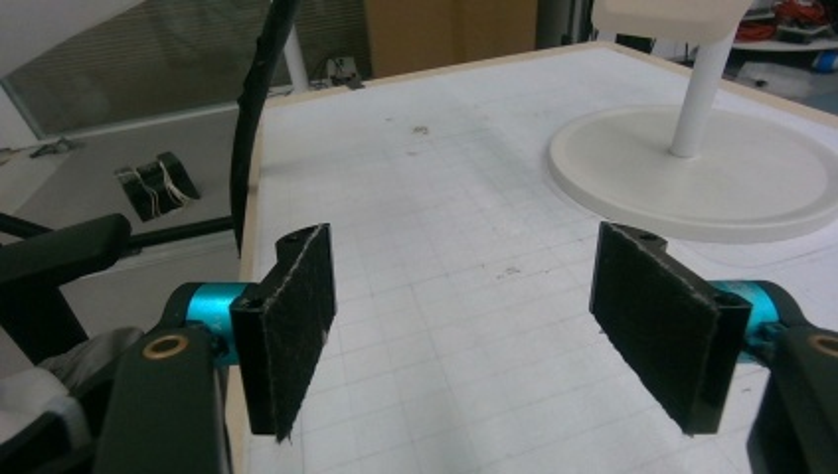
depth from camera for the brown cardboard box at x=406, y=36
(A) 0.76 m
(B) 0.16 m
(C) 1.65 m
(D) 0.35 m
C
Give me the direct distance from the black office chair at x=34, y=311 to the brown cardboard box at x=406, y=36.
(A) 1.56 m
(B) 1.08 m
A
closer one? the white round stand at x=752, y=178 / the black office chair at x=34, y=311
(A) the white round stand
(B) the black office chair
A
